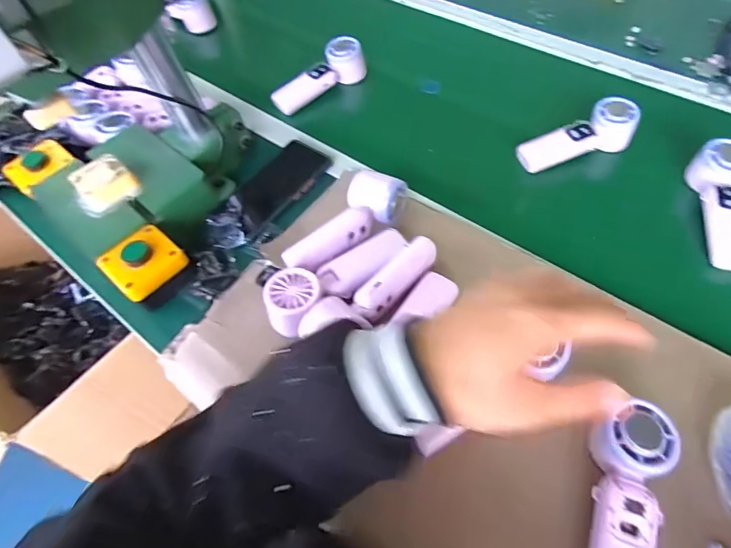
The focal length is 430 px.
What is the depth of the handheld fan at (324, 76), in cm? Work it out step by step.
Endpoints: (270, 97), (363, 52)
Actual size ≈ 16.6 cm
Size in pixels = √((363 - 270)² + (97 - 52)²) = 103 px
Distance = focal length × actual size / size in pixels = 430 × 16.6 / 103 = 69.3 cm
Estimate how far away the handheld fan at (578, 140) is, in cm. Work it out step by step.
Endpoints: (525, 171), (639, 108)
Actual size ≈ 17.9 cm
Size in pixels = √((639 - 525)² + (171 - 108)²) = 130 px
Distance = focal length × actual size / size in pixels = 430 × 17.9 / 130 = 59.2 cm
